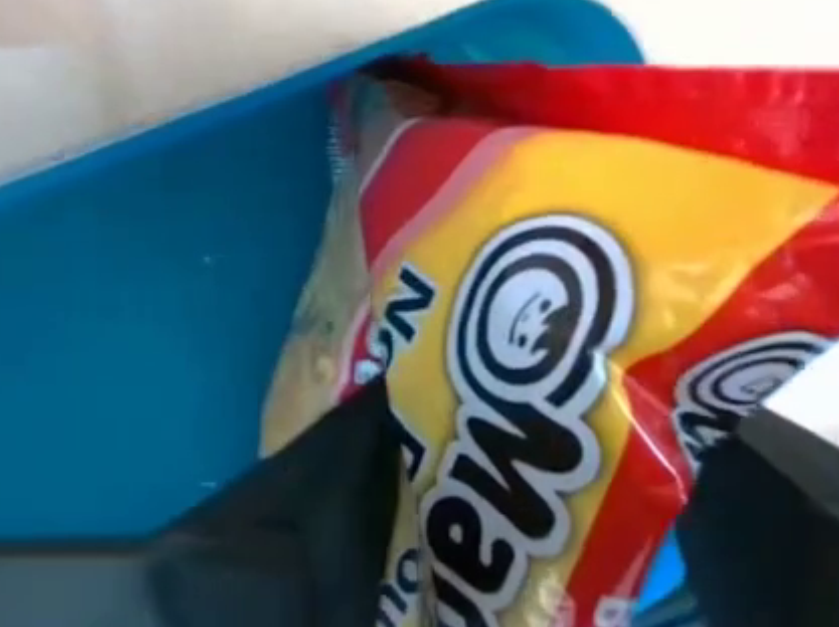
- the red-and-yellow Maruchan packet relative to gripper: 0.007 metres to the right, 0.037 metres up, 0.030 metres back
